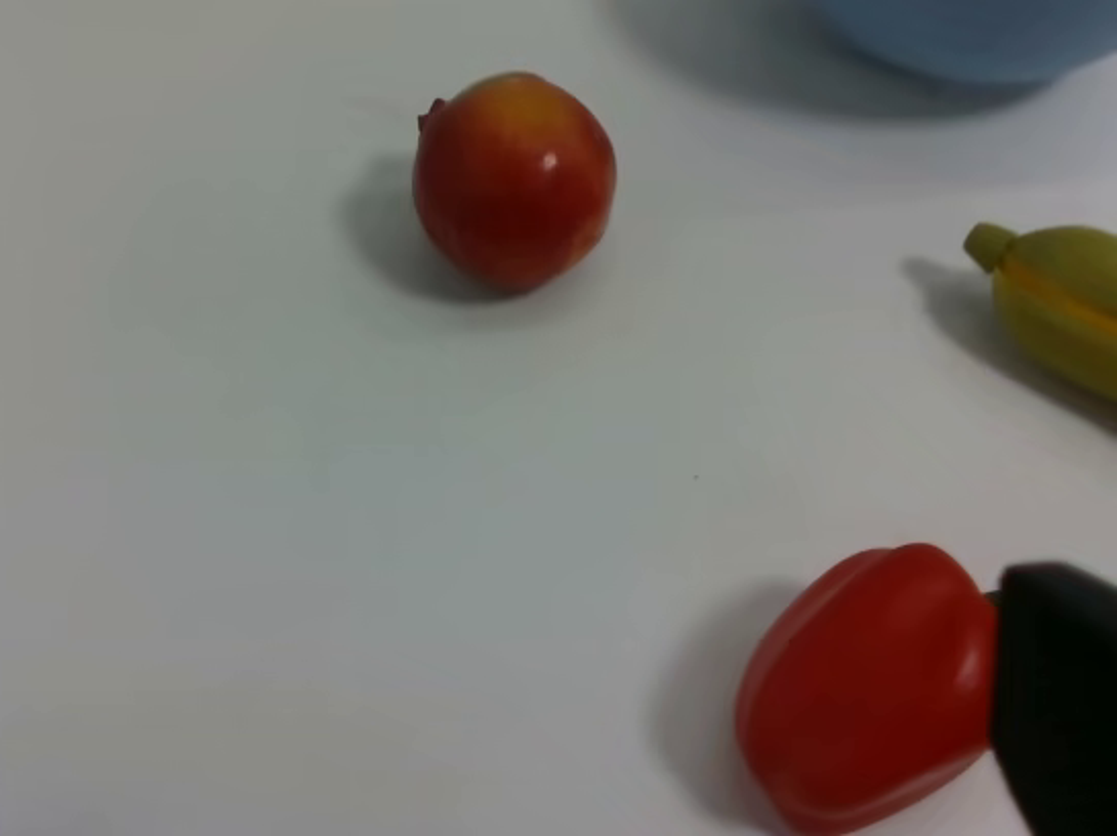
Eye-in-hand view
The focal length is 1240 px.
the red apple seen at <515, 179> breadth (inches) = 2.9
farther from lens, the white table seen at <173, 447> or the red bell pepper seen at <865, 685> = white table
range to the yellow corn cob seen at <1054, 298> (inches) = 16.3
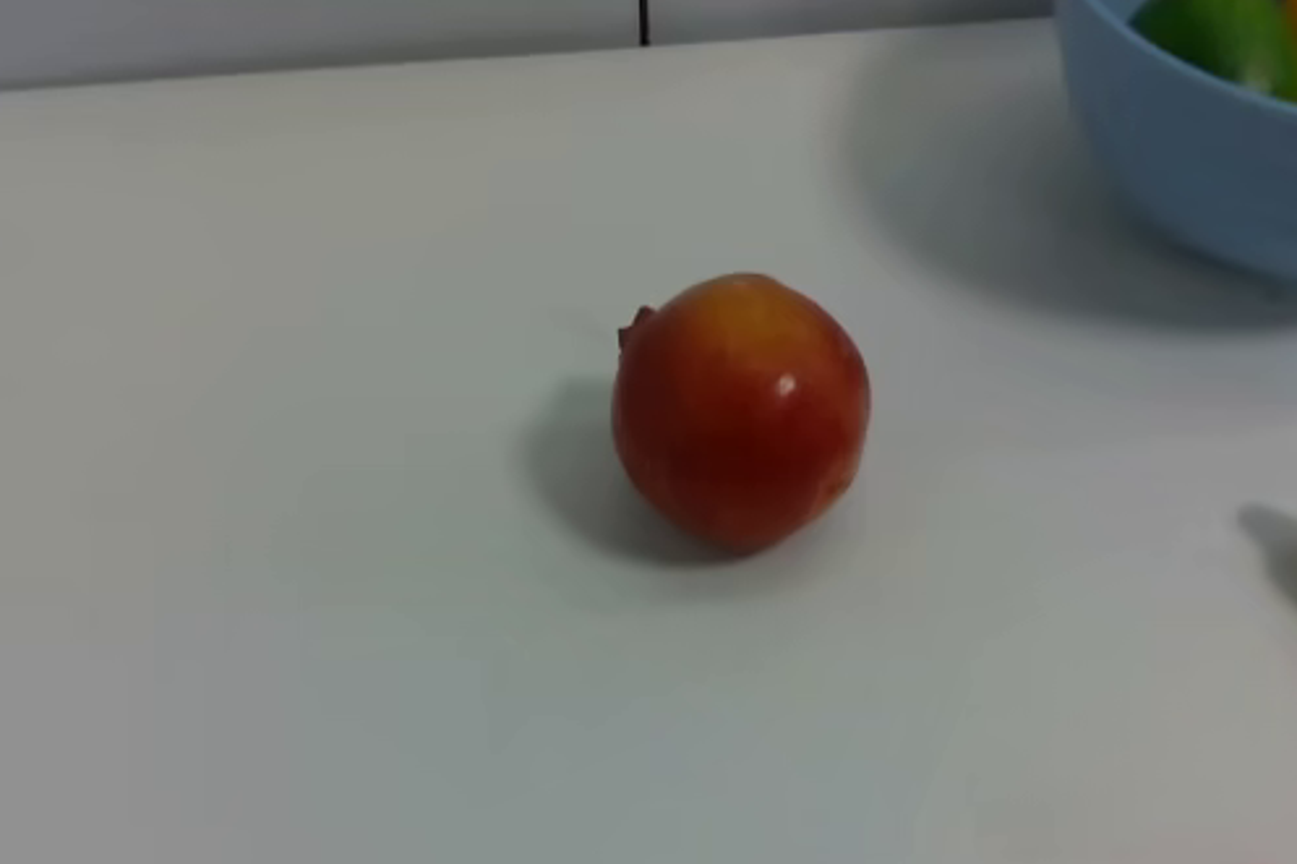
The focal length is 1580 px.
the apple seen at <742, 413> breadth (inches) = 2.9
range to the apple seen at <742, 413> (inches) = 16.7
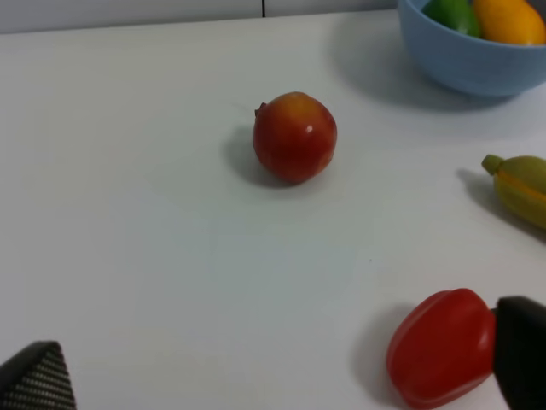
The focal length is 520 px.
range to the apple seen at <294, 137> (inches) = 16.7
